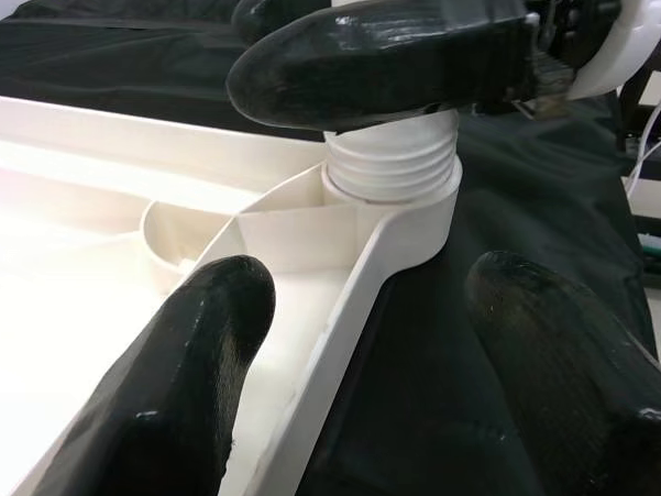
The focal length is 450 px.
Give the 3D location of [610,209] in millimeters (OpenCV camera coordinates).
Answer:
(152, -21, 241)

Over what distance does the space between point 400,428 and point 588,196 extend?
17.6 cm

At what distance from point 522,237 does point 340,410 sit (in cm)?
13.4

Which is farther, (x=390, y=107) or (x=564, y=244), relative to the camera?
(x=564, y=244)

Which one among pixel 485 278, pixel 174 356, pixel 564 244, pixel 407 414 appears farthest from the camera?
pixel 564 244

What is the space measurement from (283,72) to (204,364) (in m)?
0.071

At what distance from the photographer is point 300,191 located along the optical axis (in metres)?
0.197

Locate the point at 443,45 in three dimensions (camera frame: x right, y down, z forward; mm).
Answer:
(27, -48, 104)

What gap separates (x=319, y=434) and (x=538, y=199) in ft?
0.592

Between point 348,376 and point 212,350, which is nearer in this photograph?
point 212,350

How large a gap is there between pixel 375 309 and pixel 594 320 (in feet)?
0.434

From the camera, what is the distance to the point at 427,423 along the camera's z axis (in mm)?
160

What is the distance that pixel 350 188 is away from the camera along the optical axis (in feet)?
0.603

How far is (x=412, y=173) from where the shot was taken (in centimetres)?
17.6

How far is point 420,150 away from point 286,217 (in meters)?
0.062

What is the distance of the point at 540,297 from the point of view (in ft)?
0.242

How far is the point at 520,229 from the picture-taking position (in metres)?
0.234

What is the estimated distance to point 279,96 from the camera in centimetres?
10.7

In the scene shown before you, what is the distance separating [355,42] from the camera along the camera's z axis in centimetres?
10.1

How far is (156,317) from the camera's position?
0.239 feet

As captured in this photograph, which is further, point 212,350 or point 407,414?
point 407,414

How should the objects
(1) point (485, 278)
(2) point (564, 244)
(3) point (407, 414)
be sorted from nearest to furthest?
(1) point (485, 278)
(3) point (407, 414)
(2) point (564, 244)

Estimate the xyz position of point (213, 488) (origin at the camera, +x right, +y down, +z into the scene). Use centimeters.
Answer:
(-1.7, 3.6, 6.7)
